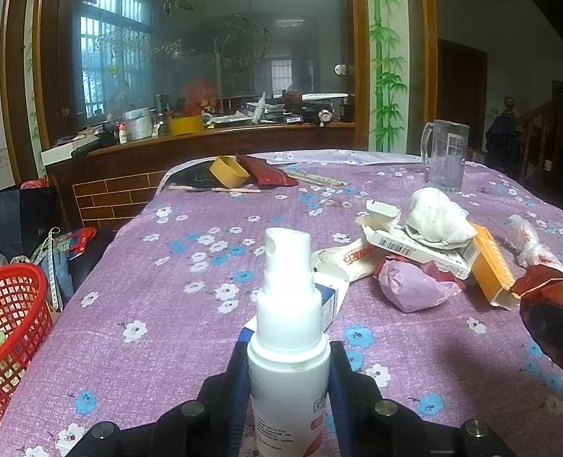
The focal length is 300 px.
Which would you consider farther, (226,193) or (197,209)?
(226,193)

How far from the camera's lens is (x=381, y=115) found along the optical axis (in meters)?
1.08

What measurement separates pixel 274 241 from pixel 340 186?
1.654 feet

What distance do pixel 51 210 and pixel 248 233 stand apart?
3.564 ft

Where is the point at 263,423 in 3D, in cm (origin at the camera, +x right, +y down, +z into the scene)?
(-0.8, 7.4, 9.9)

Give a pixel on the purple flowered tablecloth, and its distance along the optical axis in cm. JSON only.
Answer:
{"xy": [154, 337], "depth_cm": 22.7}

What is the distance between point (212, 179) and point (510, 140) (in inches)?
120.88

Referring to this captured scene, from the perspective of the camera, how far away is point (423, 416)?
149 millimetres

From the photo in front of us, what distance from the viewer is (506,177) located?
0.67 m

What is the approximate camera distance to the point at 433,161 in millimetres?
598

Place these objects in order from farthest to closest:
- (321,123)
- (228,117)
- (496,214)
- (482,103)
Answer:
(482,103)
(228,117)
(321,123)
(496,214)

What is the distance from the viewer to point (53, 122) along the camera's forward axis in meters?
0.96

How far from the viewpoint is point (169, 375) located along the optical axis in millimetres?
191

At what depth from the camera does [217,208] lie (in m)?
0.49

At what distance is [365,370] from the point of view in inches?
7.50

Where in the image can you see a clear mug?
(445, 155)

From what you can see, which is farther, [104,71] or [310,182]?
[104,71]

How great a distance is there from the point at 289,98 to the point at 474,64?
14.626 feet

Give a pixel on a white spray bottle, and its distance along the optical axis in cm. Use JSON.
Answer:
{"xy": [287, 332], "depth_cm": 8.9}

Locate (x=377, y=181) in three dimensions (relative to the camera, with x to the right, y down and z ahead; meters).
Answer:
(0.196, -0.100, 0.601)
